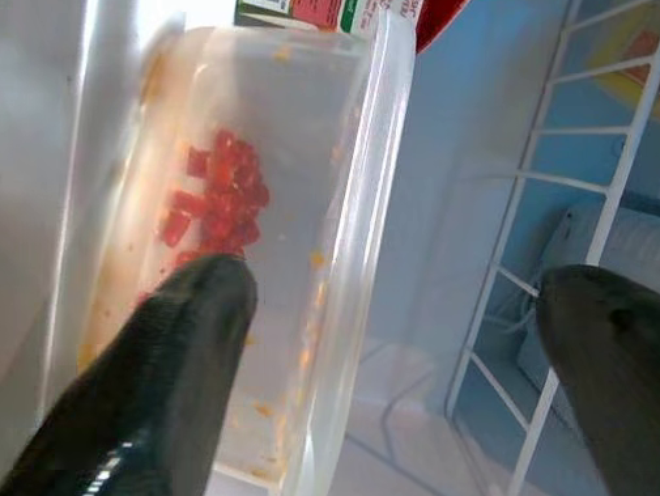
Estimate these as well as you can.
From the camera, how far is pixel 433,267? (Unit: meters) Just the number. 0.363
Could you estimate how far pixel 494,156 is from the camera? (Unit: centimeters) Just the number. 34.1
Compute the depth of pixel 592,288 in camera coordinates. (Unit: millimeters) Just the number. 82
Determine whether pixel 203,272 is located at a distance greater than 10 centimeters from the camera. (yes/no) No
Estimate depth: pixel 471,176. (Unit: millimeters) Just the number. 346
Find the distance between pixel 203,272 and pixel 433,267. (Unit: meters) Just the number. 0.295
